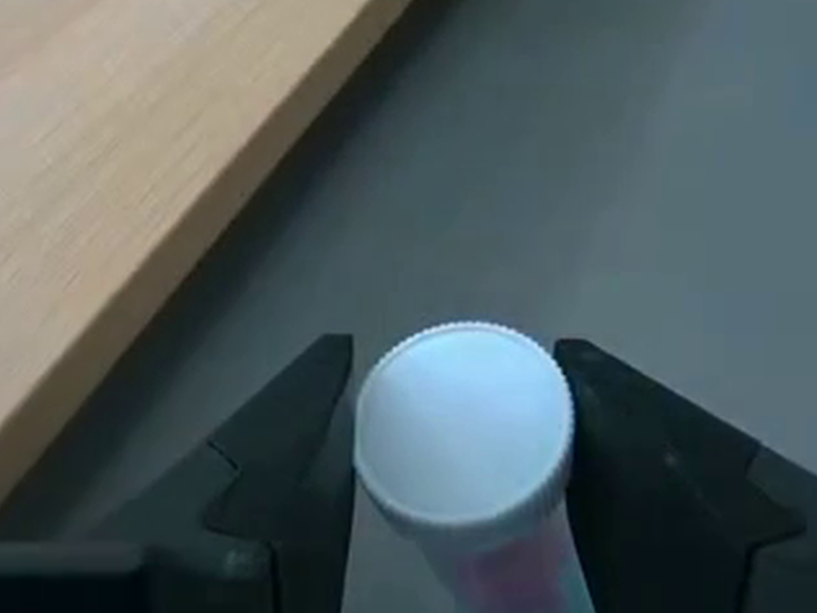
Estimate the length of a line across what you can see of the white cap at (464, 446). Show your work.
Physical size: about 2.5 cm
Edge pixels: (464, 324), (464, 544)
Size in pixels = 544 - 324 = 220 px
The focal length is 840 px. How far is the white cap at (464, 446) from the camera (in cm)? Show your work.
Depth = focal length * physical size / size in pixels = 840 * 2.5 / 220 = 9.5 cm
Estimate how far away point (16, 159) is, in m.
0.152
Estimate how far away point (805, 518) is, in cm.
6.2
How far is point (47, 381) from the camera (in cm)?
12.2
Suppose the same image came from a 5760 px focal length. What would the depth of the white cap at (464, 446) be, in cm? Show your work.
Depth = focal length * physical size / size in pixels = 5760 * 2.5 / 220 = 65.5 cm
